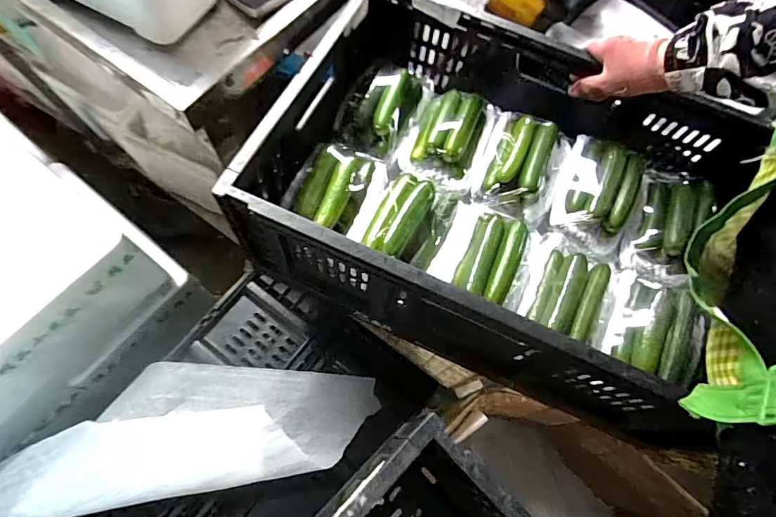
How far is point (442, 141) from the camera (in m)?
0.599
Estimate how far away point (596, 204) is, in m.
0.569
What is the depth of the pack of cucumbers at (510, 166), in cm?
60.9
